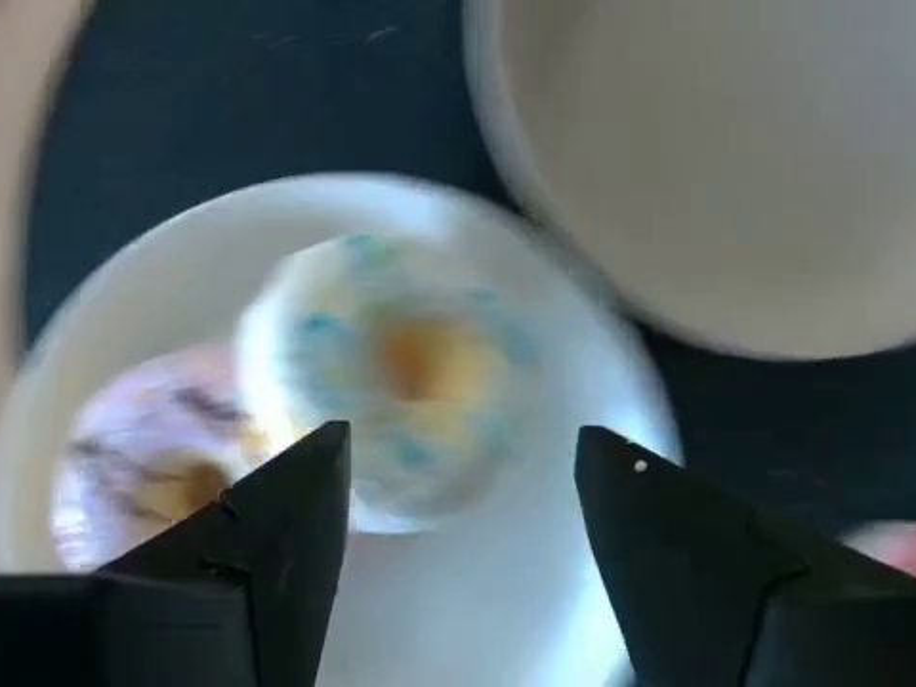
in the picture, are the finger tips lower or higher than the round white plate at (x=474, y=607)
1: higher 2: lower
1

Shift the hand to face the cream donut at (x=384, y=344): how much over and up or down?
left by 2.0 centimetres / up by 0.2 centimetres

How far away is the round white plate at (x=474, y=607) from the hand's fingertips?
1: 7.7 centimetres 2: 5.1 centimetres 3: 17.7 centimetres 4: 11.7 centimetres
4

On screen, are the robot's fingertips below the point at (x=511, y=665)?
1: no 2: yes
1

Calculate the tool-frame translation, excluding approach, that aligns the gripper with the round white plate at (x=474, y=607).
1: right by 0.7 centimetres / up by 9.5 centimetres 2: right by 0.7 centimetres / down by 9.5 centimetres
2

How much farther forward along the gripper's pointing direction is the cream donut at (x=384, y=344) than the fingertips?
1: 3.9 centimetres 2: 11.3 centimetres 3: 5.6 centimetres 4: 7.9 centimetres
3

